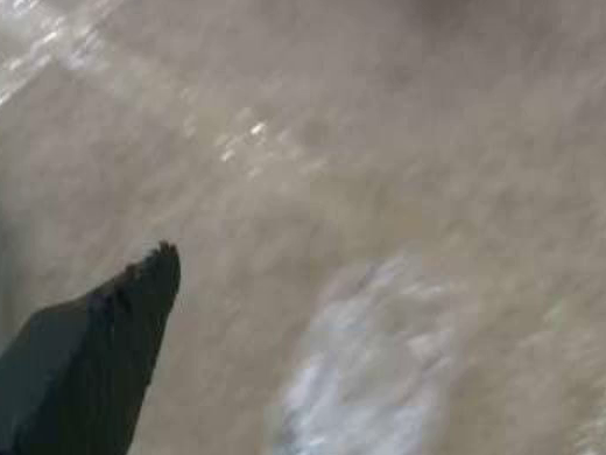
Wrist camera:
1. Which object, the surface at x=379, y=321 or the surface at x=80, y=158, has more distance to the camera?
the surface at x=80, y=158
